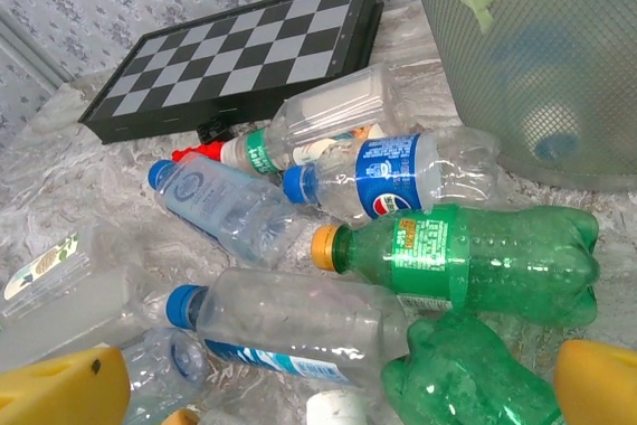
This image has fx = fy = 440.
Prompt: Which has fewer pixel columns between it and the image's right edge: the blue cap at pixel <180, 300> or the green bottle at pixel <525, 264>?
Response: the green bottle

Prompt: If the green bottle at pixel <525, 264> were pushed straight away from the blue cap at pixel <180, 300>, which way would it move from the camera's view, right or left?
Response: right

